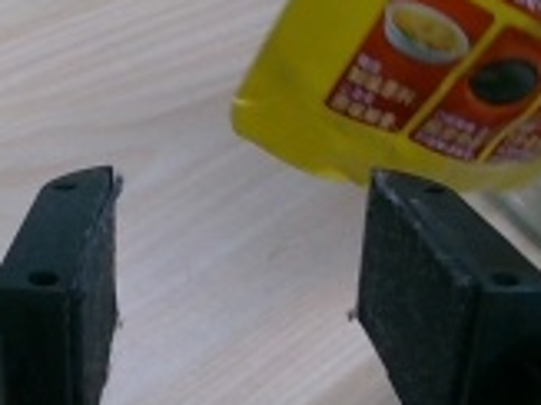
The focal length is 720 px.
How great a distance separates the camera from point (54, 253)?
0.264ft

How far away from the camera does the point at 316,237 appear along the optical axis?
247mm

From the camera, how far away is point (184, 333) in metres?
0.208

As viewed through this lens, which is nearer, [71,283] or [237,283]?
[71,283]

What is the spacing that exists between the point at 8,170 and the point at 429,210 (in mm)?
174

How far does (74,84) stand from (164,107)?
0.035 metres

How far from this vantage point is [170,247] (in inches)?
8.98

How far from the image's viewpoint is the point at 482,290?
0.077 metres

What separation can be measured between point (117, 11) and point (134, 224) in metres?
0.119

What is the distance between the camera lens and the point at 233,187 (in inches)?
9.93

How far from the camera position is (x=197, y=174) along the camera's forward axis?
0.253 meters

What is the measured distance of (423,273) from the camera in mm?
88

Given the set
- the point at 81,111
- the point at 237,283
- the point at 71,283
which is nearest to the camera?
the point at 71,283

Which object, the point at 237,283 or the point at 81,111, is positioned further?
the point at 81,111

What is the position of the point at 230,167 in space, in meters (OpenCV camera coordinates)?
(-0.015, -0.012, 0.259)

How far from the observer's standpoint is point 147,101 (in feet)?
0.891

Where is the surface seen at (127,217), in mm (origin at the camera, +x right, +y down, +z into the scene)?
(-47, 5, 232)

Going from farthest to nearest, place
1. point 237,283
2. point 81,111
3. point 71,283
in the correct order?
1. point 81,111
2. point 237,283
3. point 71,283

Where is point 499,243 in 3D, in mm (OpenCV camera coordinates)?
(27, 5, 88)

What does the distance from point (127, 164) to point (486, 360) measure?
0.187m

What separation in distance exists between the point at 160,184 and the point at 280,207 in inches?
1.66

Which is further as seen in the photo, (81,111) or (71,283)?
(81,111)
